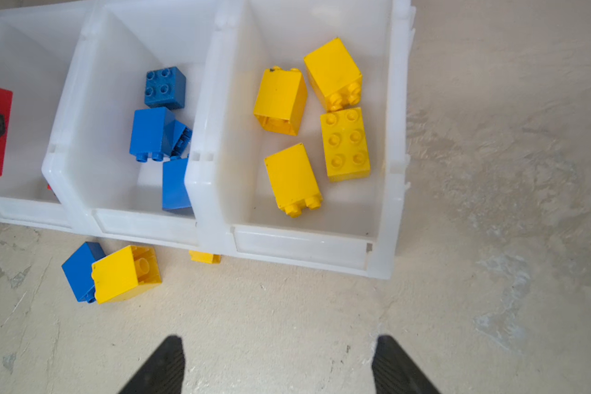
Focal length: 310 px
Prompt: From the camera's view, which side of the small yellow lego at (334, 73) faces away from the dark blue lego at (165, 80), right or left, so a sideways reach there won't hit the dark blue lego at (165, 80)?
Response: right

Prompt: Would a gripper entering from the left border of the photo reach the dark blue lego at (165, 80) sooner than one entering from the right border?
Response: yes

